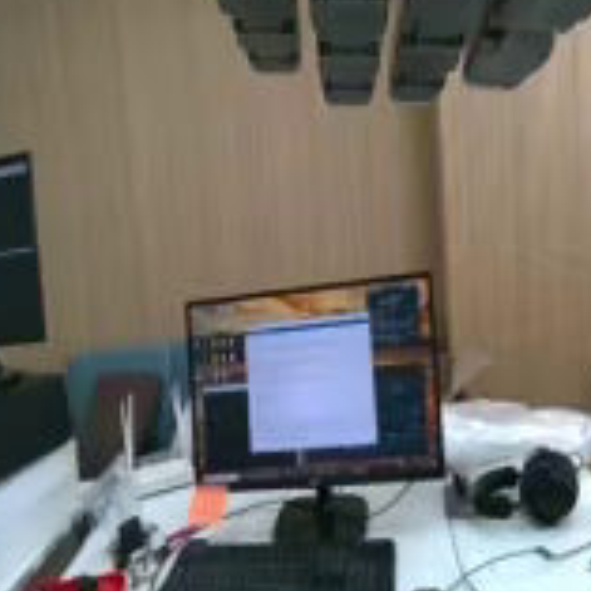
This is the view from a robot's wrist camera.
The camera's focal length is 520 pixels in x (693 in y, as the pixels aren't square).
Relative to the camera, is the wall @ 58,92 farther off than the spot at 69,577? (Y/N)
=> Y.
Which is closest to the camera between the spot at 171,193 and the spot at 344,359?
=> The spot at 344,359.
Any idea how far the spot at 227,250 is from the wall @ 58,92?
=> 1.04 meters.
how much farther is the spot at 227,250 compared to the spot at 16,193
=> 1.49 meters.
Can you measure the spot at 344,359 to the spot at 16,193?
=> 0.79 meters.
